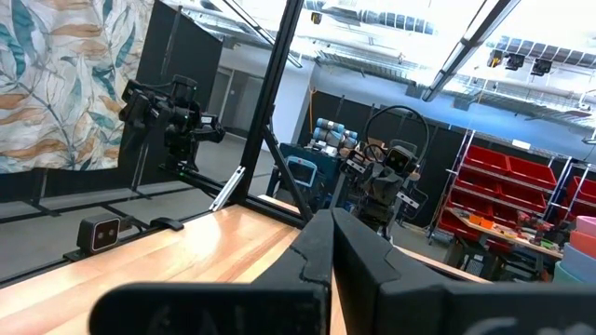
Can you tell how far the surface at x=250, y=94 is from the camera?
Roughly 15.2 ft
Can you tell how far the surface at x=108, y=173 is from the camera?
Roughly 9.1 ft
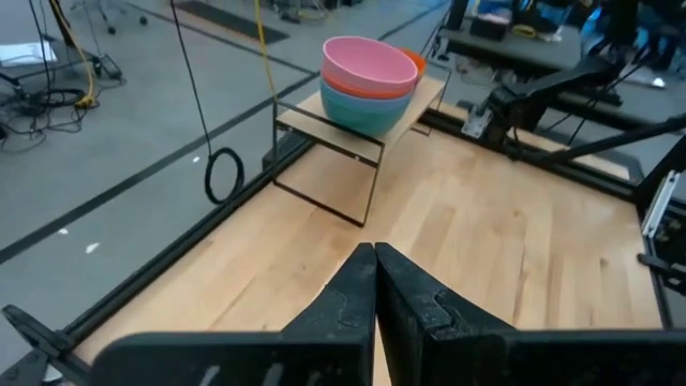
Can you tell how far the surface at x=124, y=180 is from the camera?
Roughly 5.8 ft
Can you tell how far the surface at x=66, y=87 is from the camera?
Roughly 7.4 ft
